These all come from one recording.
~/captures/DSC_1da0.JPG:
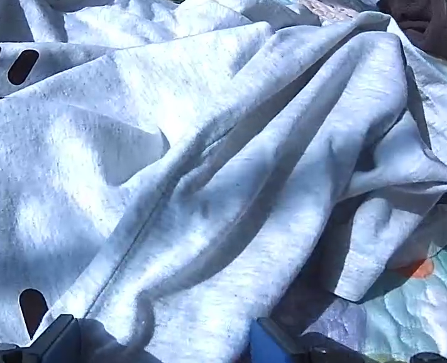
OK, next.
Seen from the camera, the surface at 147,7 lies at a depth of 33 centimetres.
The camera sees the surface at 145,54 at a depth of 23 centimetres.
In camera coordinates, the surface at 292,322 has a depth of 19 centimetres.
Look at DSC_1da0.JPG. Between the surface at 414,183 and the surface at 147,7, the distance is 23 centimetres.
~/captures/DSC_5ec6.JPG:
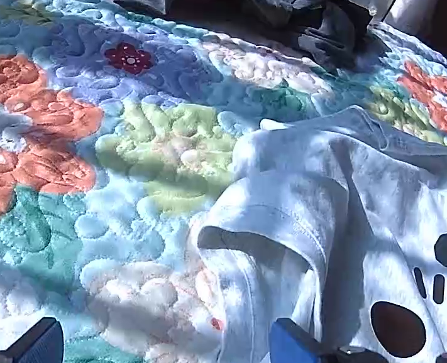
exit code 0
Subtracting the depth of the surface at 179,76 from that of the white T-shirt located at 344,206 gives -9 centimetres.
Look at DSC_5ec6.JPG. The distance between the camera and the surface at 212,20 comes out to 54 centimetres.
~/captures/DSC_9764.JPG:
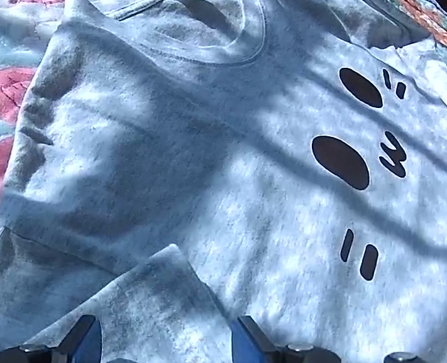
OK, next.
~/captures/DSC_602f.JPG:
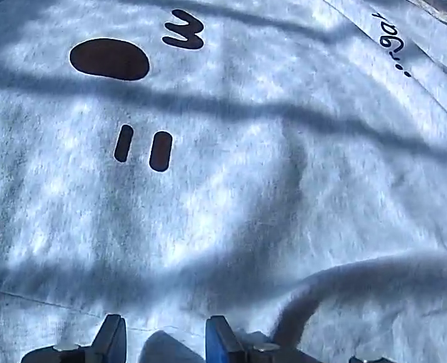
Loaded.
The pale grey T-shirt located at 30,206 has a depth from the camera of 20 centimetres.
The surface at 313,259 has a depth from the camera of 24 centimetres.
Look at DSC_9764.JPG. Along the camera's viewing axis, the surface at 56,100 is 24 centimetres out.
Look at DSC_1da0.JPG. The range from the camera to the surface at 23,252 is 17 centimetres.
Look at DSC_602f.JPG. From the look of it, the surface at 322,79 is 34 centimetres from the camera.
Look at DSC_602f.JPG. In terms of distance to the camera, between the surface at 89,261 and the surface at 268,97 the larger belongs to the surface at 268,97.
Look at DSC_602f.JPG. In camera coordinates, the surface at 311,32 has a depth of 39 centimetres.
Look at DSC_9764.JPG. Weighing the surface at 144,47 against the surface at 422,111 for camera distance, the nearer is the surface at 144,47.
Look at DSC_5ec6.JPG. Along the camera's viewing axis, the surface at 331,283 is 31 centimetres out.
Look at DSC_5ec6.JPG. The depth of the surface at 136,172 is 33 centimetres.
